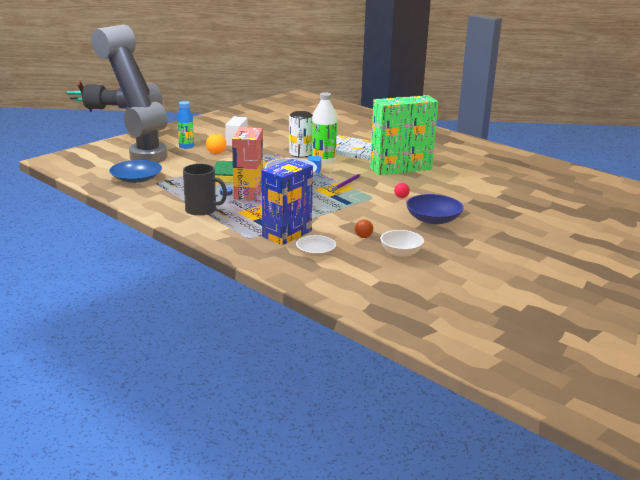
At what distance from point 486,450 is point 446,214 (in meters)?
0.641

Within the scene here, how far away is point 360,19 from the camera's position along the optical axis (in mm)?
4395

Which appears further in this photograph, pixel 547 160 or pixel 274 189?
pixel 547 160

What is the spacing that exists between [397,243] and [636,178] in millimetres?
2543

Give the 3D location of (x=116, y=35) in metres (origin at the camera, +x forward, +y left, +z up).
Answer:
(2.107, 0.552, 0.554)

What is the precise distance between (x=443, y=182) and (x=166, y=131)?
899mm

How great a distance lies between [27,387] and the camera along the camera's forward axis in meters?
2.228

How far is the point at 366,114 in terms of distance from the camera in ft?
8.676

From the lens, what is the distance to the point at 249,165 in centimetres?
191.3

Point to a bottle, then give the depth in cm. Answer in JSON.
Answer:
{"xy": [324, 130], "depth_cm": 216.1}

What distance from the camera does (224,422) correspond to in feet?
6.921

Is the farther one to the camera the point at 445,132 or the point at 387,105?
the point at 445,132

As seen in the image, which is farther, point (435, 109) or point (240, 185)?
point (435, 109)

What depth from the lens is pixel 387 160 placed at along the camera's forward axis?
2123 millimetres

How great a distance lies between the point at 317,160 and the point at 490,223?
0.521m

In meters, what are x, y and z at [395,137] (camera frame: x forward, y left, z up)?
(2.100, -0.204, 0.277)

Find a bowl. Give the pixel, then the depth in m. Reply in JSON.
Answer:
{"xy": [135, 170], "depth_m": 2.108}

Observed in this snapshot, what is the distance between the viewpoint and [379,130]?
2.087 meters

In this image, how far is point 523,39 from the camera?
4.421 m
